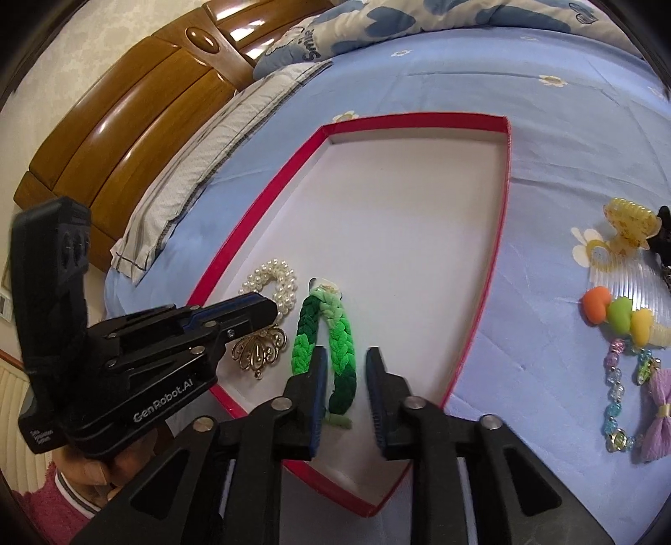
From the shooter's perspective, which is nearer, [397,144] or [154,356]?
[154,356]

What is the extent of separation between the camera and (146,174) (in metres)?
0.619

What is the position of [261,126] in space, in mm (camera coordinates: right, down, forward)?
(-179, -362, 477)

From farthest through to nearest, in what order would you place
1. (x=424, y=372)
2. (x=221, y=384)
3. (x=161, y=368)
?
(x=221, y=384) → (x=424, y=372) → (x=161, y=368)

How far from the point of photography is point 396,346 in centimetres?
13.9

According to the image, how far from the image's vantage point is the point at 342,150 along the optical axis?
0.872 ft

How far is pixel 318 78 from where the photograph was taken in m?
0.507

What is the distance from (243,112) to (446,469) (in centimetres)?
67.3

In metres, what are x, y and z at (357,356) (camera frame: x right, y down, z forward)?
(0.010, 0.040, 0.146)

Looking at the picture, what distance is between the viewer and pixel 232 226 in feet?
0.965

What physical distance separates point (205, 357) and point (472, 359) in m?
0.129

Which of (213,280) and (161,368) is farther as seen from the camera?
(213,280)

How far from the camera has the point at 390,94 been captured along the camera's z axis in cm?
29.4

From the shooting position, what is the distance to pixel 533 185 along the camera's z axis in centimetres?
14.3

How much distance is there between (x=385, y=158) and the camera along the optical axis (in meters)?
0.225

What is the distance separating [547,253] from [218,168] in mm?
551

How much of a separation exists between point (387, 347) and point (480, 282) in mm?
66

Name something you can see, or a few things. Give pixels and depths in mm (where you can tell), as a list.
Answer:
- comb (628, 276)
- purple bow (662, 415)
- braid (324, 336): 156 mm
- bead string (618, 390)
